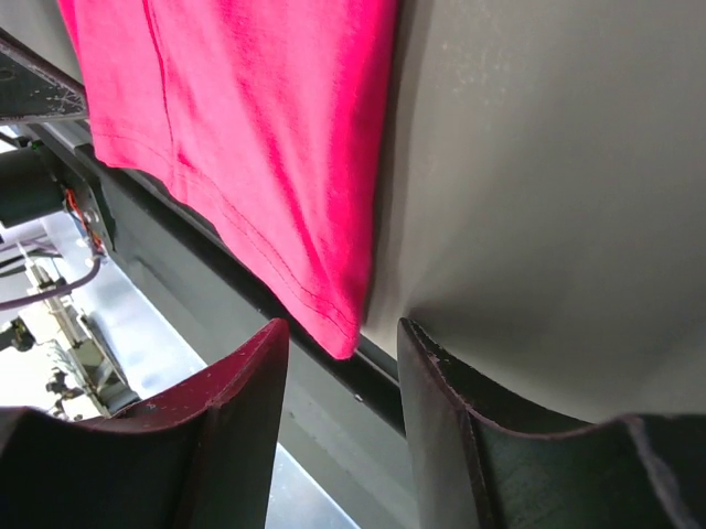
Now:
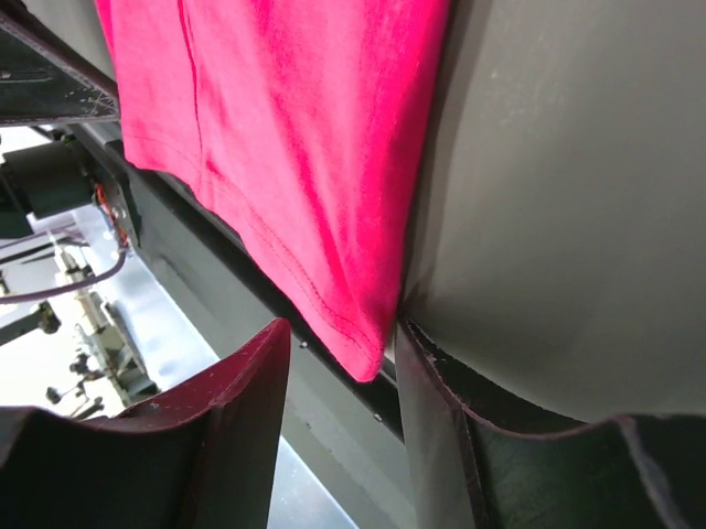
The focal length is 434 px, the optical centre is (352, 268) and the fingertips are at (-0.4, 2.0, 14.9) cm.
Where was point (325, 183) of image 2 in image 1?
[294, 164]
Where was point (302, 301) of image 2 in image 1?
[279, 285]
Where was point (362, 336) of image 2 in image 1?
[337, 312]
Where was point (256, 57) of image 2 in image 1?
[221, 45]
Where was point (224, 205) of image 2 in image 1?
[198, 197]
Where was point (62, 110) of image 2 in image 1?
[27, 109]
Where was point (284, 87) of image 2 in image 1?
[249, 72]
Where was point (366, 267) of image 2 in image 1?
[338, 242]
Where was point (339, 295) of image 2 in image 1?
[313, 274]
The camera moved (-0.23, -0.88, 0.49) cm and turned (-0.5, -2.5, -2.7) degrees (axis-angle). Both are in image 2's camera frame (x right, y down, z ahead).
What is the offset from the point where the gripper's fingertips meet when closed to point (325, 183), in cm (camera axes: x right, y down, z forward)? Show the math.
Match in image 1: (294, 164)
Lens distortion: small
Without the rotation = (294, 164) rotated by (0.5, 2.5, 2.7) degrees = (318, 158)
Parallax in y = 158 - 183 = -25 px
Pixels from centre = 158 - 268 = -110 px
Depth = (focal length * move down - pixels from centre * move ahead) / parallax = (434 * (-0.88) - (-110) * 0.49) / (-25) = (-381.92 - (-53.9)) / (-25) = -328.02 / (-25) = 13.1 cm
Right of the camera = (x - centre x) * depth / focal length = (325 - 352) * 13.1 / 434 = -0.8 cm
Down from the camera = (y - centre y) * depth / focal length = (183 - 268) * 13.1 / 434 = -2.6 cm
Offset = (right, down, depth) - fingertips = (-0.8, -2.6, 13.1) - (-0.4, 2.0, 14.9) = (-0.4, -4.6, -1.8) cm
Between the fingers? no
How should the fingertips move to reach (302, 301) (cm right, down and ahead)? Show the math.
Match in image 1: (279, 285)
Lens distortion: small
Without the rotation = (279, 285) rotated by (0.5, 2.5, 2.7) degrees = (298, 278)
Parallax in y = 278 - 301 = -23 px
Pixels from centre = 278 - 268 = 10 px
Depth = (focal length * move down - pixels from centre * move ahead) / parallax = (434 * (-0.88) - 10 * 0.49) / (-23) = (-381.92 - 4.9) / (-23) = -386.82 / (-23) = 16.8 cm
Right of the camera = (x - centre x) * depth / focal length = (302 - 352) * 16.8 / 434 = -1.9 cm
Down from the camera = (y - centre y) * depth / focal length = (301 - 268) * 16.8 / 434 = 1.3 cm
Offset = (right, down, depth) - fingertips = (-1.9, 1.3, 16.8) - (-0.4, 2.0, 14.9) = (-1.5, -0.7, 1.9) cm
Between the fingers? no
